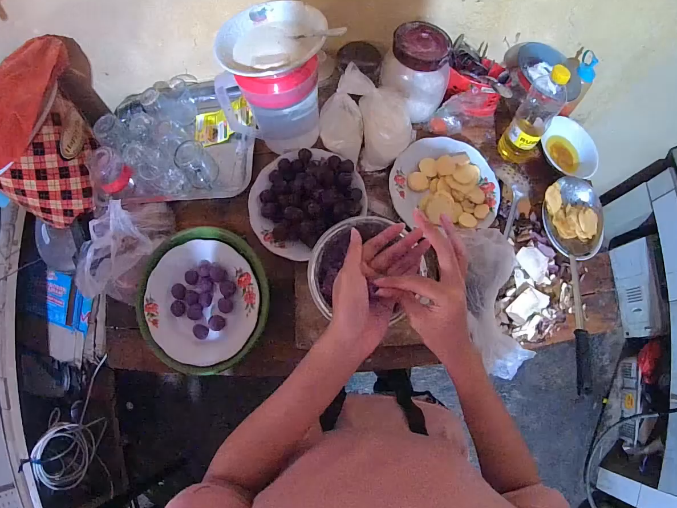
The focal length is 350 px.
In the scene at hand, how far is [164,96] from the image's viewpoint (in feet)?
2.14

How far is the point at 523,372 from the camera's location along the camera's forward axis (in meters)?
1.29

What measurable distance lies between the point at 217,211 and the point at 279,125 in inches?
8.31

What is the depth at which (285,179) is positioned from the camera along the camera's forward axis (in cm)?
62.2

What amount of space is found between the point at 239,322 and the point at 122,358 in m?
0.30

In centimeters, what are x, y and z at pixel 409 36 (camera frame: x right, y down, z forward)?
(11.8, -36.6, 50.3)

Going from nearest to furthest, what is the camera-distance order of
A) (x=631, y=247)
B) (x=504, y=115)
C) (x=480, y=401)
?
(x=480, y=401) → (x=504, y=115) → (x=631, y=247)

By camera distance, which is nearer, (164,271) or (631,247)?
(164,271)

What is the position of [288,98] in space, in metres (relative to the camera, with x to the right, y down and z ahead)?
(-0.080, -0.243, 0.509)

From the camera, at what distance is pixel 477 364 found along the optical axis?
33.5 centimetres

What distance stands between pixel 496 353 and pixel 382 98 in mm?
471

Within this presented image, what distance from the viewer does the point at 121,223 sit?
1.669 feet

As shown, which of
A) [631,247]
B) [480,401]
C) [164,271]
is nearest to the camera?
[480,401]

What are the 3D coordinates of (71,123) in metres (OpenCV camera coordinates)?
(-0.598, -0.277, 0.573)

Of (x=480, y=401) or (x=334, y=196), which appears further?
(x=334, y=196)

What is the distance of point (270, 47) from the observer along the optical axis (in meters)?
0.43

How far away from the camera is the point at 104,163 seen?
1.907 feet

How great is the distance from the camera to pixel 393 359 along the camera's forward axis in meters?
0.58

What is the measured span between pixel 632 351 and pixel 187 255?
1957 mm

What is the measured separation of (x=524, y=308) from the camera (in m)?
0.57

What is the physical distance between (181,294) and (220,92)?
0.34 meters

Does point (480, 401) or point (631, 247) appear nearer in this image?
point (480, 401)

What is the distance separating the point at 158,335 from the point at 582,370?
66.55 inches
